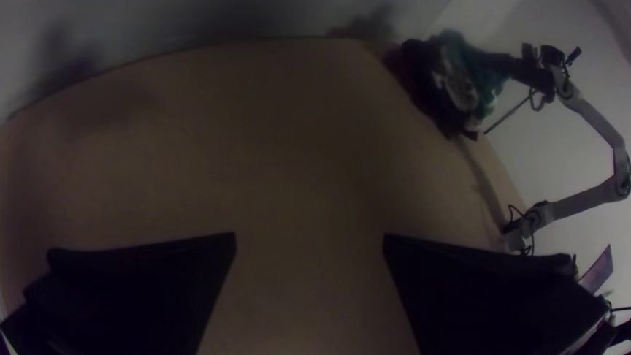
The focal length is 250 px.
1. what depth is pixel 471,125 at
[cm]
54.6 cm
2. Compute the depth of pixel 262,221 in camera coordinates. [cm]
30.0 cm
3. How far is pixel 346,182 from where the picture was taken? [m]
0.379 m
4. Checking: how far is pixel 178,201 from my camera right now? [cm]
26.8 cm
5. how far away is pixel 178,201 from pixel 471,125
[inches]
25.5 in
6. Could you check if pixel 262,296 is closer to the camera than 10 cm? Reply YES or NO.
NO
